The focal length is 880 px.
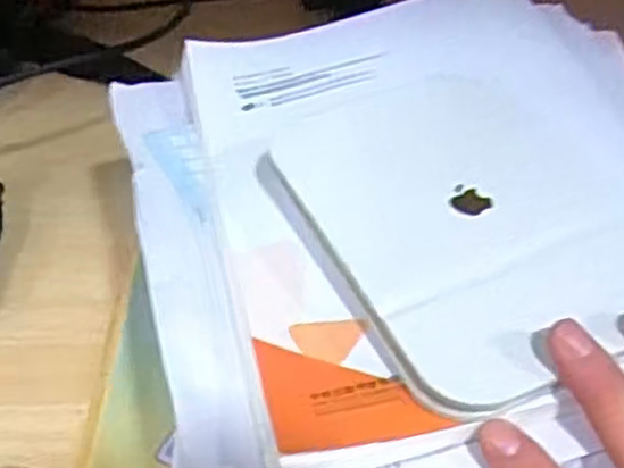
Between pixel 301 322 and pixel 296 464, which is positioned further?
pixel 301 322

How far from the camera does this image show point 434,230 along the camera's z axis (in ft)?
1.036

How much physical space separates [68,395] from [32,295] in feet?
0.236

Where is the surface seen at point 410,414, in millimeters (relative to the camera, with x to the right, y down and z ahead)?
(31, 56, 273)

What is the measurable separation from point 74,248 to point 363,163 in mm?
210

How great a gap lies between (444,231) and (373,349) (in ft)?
0.173

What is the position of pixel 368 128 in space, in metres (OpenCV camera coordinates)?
(0.024, -0.044, 0.366)

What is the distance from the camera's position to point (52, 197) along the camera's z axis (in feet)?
1.709

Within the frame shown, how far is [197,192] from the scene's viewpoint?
1.265 feet

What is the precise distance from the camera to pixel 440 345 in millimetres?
279

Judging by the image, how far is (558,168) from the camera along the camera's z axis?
339mm

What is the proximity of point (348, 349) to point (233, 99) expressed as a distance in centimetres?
16.8

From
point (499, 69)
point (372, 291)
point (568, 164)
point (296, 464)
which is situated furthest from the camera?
point (499, 69)

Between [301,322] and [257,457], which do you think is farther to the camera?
[301,322]

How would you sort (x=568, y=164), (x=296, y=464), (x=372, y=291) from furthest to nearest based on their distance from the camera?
(x=568, y=164)
(x=372, y=291)
(x=296, y=464)

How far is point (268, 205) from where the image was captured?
35.4 cm

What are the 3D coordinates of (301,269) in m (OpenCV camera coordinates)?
(-0.004, 0.013, 0.325)

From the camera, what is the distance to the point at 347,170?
345 mm

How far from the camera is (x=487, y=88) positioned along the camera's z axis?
0.384 meters

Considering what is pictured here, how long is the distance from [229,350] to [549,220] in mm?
124

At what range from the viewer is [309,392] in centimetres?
28.2

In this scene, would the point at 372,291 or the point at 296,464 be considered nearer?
the point at 296,464

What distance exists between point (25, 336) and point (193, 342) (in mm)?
160
